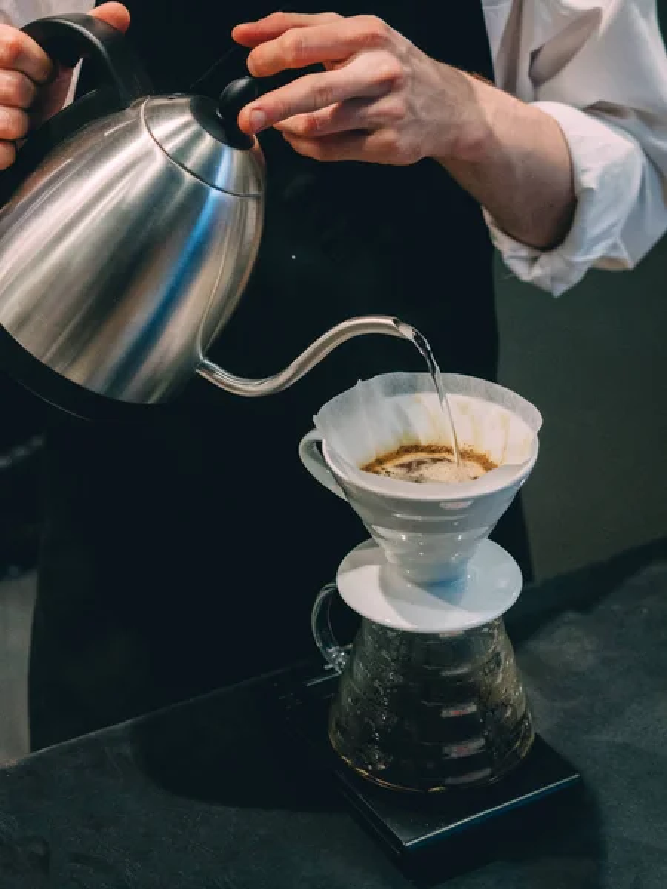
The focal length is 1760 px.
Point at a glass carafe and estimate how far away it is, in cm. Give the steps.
Location: (426, 704)
Endpoints: (316, 642), (531, 741)
Size in the image = sqrt((531 - 316)^2 + (741 - 642)^2) = 237 px
True size ≈ 13.0 cm
Distance = focal length * true size / size in the image = 1760 * 13.0 / 237 = 96.5 cm
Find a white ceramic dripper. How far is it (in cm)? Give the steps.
Location: (409, 507)
Endpoints: (303, 445), (522, 483)
Size in the image = sqrt((522 - 303)^2 + (483 - 445)^2) = 222 px
True size ≈ 11.9 cm
Distance = focal length * true size / size in the image = 1760 * 11.9 / 222 = 94.3 cm
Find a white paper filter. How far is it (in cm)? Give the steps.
Location: (427, 424)
Endpoints: (314, 421), (537, 433)
Size in the image = sqrt((537 - 314)^2 + (433 - 421)^2) = 223 px
True size ≈ 12.3 cm
Distance = focal length * true size / size in the image = 1760 * 12.3 / 223 = 97.1 cm
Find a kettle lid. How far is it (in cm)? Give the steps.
Location: (209, 138)
Endpoints: (154, 97), (263, 181)
Size in the image = sqrt((263 - 154)^2 + (181 - 97)^2) = 138 px
True size ≈ 6.7 cm
Distance = focal length * true size / size in the image = 1760 * 6.7 / 138 = 85.4 cm
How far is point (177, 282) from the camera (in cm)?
88.0
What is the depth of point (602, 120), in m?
1.173
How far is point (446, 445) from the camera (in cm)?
97.8
